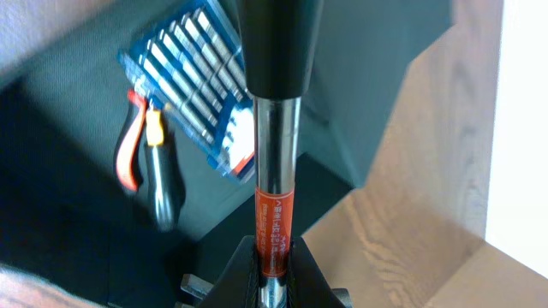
what is distance of point column 527, row 190 to the camera
[centimeters] Use a full sentence. -> Point column 527, row 190 is at a depth of 57.4 centimeters.
Is the camera more than 90 centimeters away from point column 449, row 56? -> No
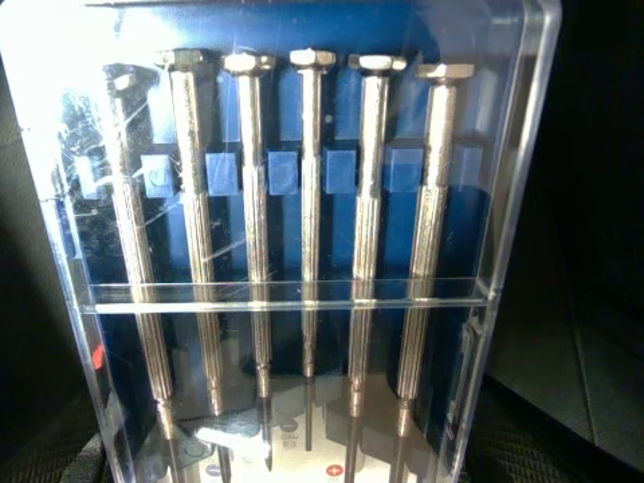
what is distance of point column 18, row 413 to the camera
[centimeters] Use a full sentence. -> Point column 18, row 413 is at a depth of 12.4 centimeters.
Is the camera more than 32 centimeters away from point column 507, row 309? -> No
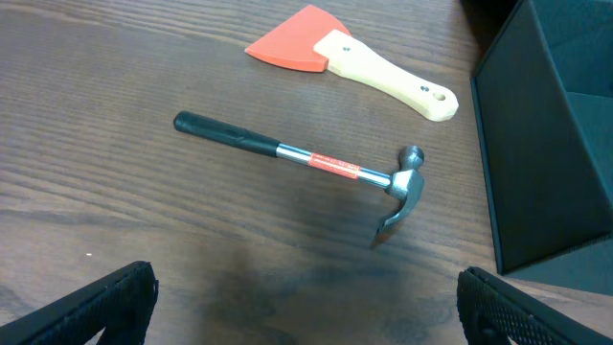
what is distance of point column 342, row 293 to the camera
[centimeters] Use a full sentence. -> Point column 342, row 293 is at a depth of 18.0 centimeters.
Is the camera more than 40 centimeters away from point column 314, row 249? -> No
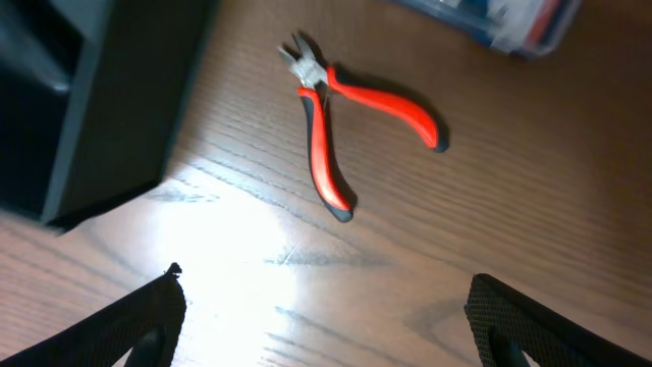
what is distance of point column 32, row 318 to the camera
[centimeters] Use a full sentence. -> Point column 32, row 318 is at a depth of 22.6 centimeters.
Is the camera more than 30 centimeters away from point column 162, row 214? -> No
